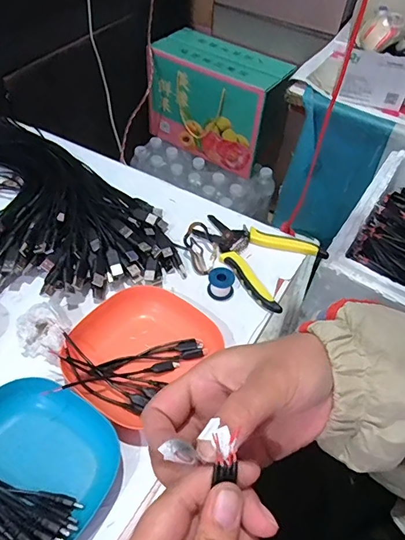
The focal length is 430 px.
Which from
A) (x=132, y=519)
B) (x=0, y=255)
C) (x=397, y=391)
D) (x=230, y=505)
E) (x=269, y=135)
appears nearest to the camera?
(x=230, y=505)

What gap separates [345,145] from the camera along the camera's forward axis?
0.807 m

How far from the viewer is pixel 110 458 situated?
14.60 inches

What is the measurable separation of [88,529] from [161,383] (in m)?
0.134

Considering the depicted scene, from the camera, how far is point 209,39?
3.439ft

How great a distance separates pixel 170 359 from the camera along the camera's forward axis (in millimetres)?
439

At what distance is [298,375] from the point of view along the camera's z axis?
0.246 meters

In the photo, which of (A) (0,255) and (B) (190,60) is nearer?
(A) (0,255)

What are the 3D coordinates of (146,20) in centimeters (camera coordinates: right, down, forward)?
(-12.7, -56.4, 97.9)

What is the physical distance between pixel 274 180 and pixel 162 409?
3.175 ft

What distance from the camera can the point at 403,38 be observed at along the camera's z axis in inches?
31.75

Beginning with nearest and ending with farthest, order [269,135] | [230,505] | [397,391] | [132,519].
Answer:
1. [230,505]
2. [397,391]
3. [132,519]
4. [269,135]

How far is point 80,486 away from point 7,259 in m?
0.251

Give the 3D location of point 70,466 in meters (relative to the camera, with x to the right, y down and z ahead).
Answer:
(-0.112, 0.167, 0.367)

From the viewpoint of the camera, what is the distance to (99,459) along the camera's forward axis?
370 mm

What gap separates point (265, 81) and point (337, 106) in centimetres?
23.7

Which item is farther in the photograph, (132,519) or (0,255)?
(0,255)

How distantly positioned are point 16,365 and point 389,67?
701mm

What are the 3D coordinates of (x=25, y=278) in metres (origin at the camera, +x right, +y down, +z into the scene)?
(-0.205, 0.010, 0.501)

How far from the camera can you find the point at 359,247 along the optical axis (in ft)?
2.125

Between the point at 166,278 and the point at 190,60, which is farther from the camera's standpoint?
the point at 190,60

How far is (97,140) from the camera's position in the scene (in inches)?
39.71

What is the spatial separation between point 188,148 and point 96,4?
0.379 metres
